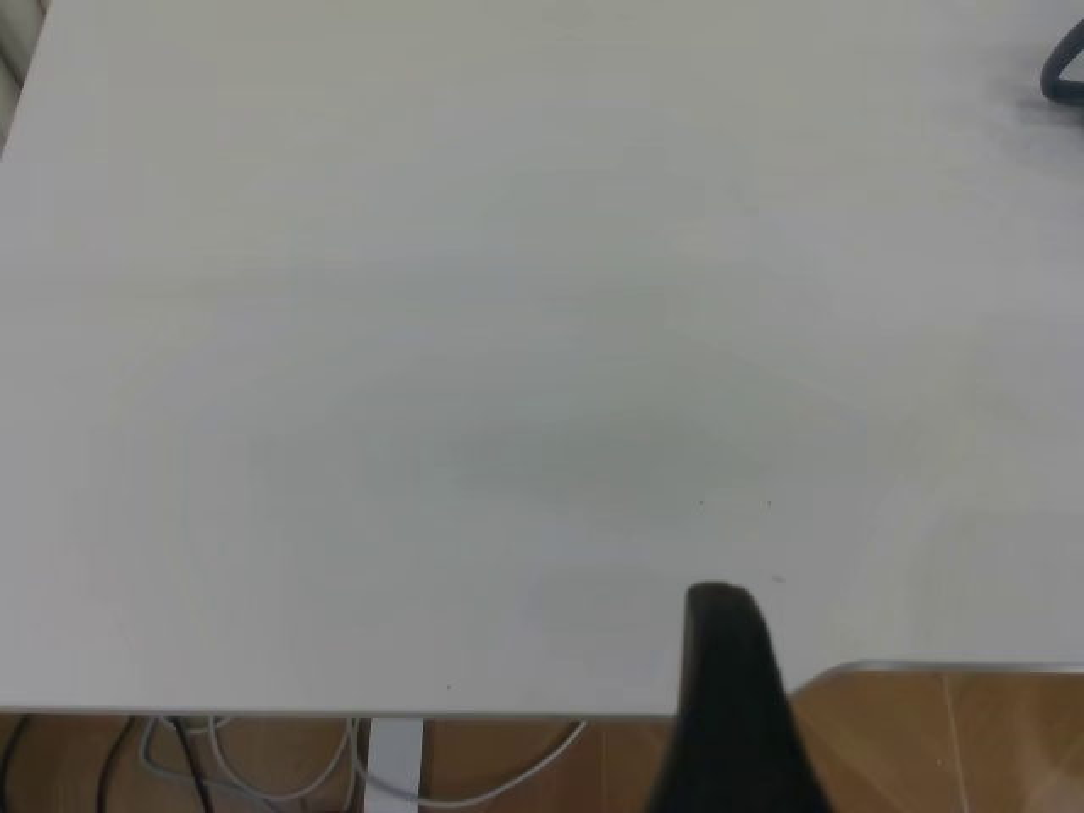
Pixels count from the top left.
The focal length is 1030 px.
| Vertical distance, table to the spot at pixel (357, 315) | 0.0 centimeters |
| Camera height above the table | 45.9 centimeters |
